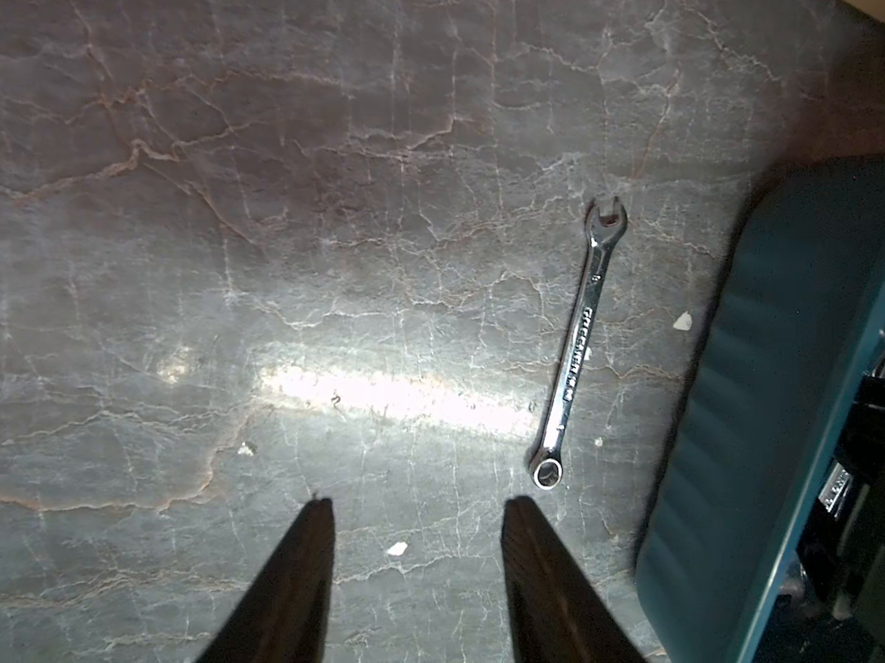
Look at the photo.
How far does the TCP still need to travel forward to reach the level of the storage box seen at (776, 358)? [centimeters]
6.4 cm
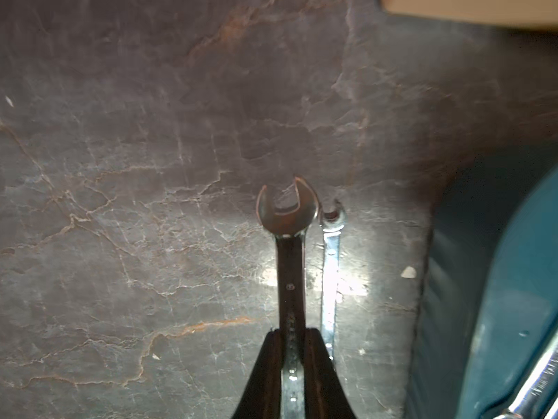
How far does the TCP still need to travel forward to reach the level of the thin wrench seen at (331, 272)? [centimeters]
5.6 cm
